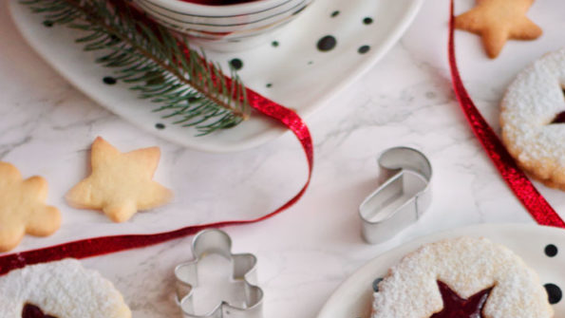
[request] Could you work out the distance between the small star cookie at pixel <120, 182> and the white ceramic bowl at pixel <233, 13>?
[reply] 84 mm
[request] What's the depth of the spot at pixel <287, 310> in this frame?
[reply] 688 mm
[request] How far from the camera would you say the small star cookie at pixel <120, 182> is?
[reply] 702 mm
[request] Estimate how far the spot at pixel <225, 3> lies from the spot at pixel <72, 251> in the physical scene.
[reply] 111 mm
[request] What's the range from the camera to the white ceramic bowl?
[reply] 668 mm
[request] Estimate how far from the lens the spot at pixel <225, 3> is.
[reply] 681 mm
[request] Tell me how far into the scene the spot at pixel <72, 251> sits, measured from the camera.
[reply] 691 mm
